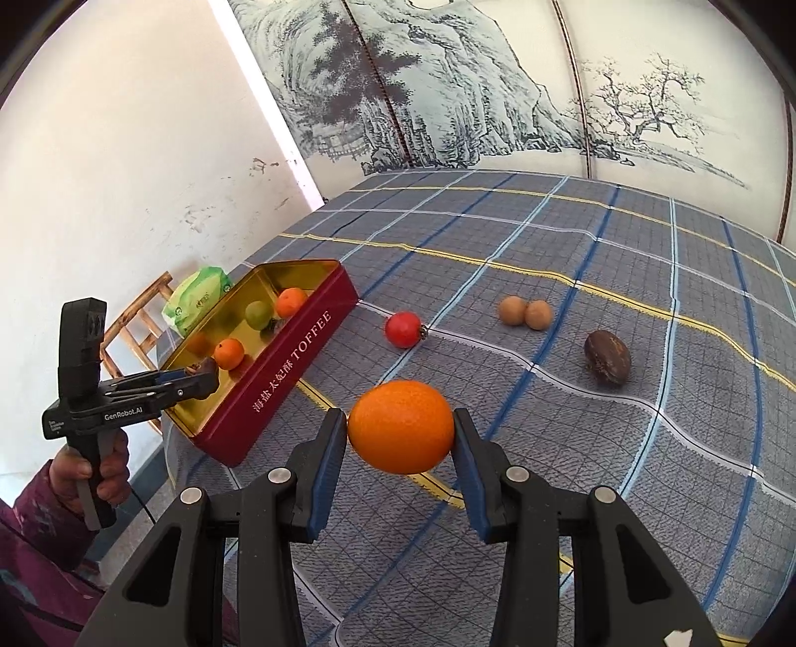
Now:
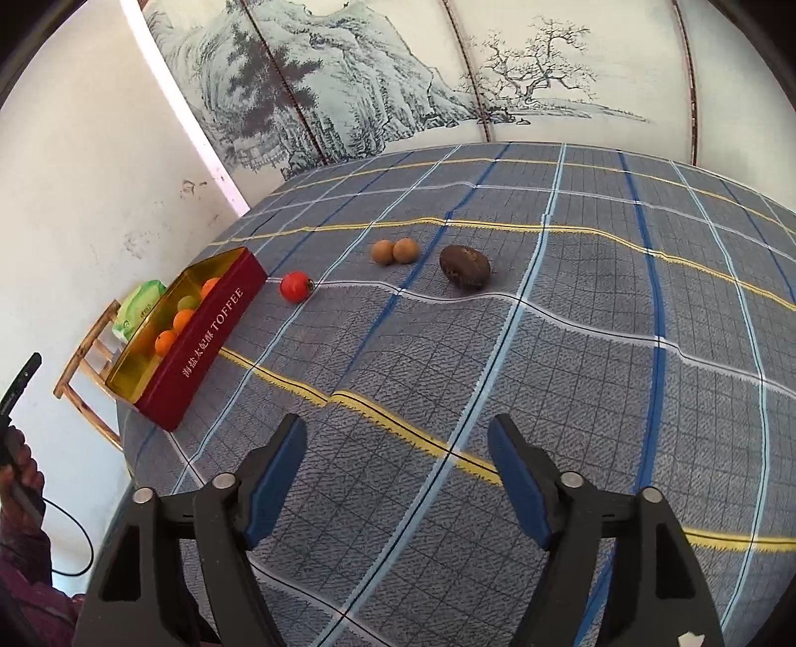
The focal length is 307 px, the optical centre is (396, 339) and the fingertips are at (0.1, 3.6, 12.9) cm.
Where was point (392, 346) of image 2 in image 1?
[537, 454]
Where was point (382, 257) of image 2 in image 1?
[511, 317]
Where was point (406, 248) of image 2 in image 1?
[542, 314]
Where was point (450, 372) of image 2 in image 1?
[592, 490]
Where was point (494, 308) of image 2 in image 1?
[637, 420]
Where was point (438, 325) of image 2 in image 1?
[584, 433]
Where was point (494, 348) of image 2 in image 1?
[632, 465]
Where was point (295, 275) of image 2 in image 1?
[404, 316]
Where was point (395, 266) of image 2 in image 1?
[523, 330]
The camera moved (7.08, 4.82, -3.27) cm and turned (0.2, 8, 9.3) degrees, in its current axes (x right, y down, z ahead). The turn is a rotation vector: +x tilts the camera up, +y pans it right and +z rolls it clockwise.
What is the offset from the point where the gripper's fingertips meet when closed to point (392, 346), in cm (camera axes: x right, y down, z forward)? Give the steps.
In image 1: (537, 454)
Lens distortion: too large to triangulate
Depth ≈ 20.2 cm
Right of the camera = (x - centre x) · depth / focal length = (392 - 396) · 20.2 / 307 = -0.3 cm
Down from the camera = (y - centre y) · depth / focal length = (346 - 339) · 20.2 / 307 = 0.5 cm
From the fingertips = (right, down, depth) - fingertips = (-0.3, 0.5, 20.2) - (0.1, 3.6, 12.9) = (-0.4, -3.1, 7.3) cm
Between the fingers? no
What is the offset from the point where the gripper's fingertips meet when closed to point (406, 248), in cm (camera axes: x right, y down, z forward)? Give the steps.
In image 1: (542, 314)
Lens distortion: too large to triangulate
Depth ≈ 27.4 cm
Right of the camera ≈ 0.9 cm
Down from the camera ≈ -8.4 cm
From the fingertips = (right, down, depth) - fingertips = (0.9, -8.4, 27.4) - (0.1, 3.6, 12.9) = (0.8, -12.0, 14.5) cm
Between the fingers? no
